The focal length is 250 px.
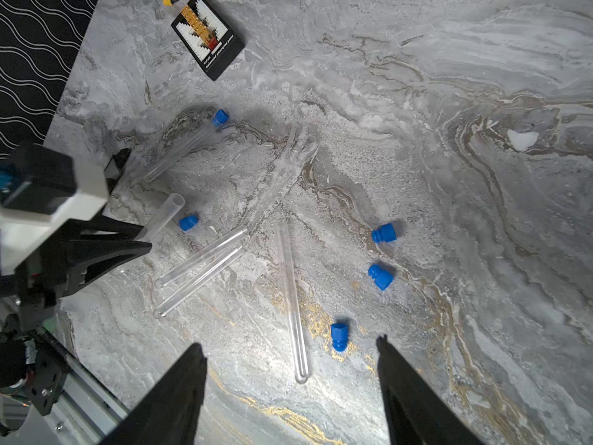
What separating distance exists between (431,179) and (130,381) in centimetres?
42.7

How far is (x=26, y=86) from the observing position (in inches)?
21.28

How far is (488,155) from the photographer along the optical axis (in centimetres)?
22.5

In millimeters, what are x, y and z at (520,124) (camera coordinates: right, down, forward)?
(198, -81, 220)

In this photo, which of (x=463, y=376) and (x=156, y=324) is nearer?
(x=463, y=376)

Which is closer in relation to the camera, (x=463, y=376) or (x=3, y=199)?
(x=3, y=199)

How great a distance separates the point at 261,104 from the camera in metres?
0.331

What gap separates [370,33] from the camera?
29.1cm

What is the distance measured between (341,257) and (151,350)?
272mm

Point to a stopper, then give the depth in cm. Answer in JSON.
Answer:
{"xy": [220, 117], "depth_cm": 34.2}

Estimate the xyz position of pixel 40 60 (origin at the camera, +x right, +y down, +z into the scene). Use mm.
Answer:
(-580, -342, 549)

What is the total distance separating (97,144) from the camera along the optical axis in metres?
0.451

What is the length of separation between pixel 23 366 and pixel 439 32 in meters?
0.712

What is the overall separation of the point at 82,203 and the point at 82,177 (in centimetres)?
1.7

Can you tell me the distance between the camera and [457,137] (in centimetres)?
23.7

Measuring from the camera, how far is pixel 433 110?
25.0 cm

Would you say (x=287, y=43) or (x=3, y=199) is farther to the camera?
(x=287, y=43)

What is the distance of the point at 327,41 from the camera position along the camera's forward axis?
311mm
